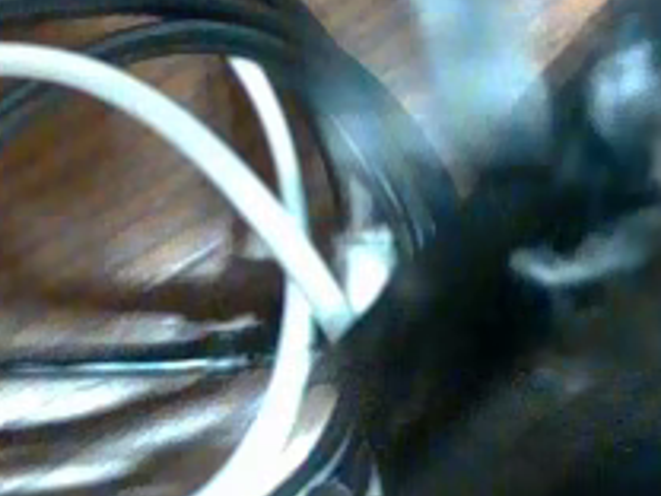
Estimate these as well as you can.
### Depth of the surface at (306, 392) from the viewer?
0.145 m

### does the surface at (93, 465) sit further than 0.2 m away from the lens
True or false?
false

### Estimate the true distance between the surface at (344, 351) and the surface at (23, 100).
0.053 m

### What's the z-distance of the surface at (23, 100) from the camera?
0.130 m

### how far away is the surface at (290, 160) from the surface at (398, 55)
0.022 m

